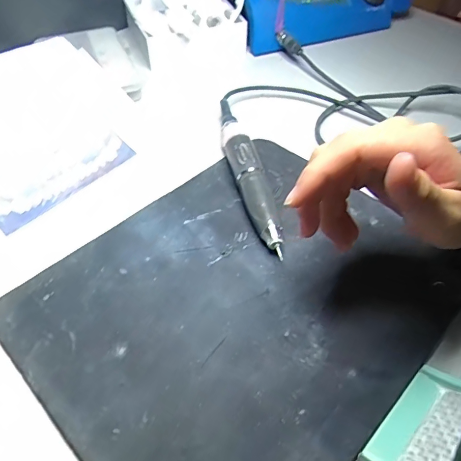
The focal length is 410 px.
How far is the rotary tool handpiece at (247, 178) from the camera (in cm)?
36.9
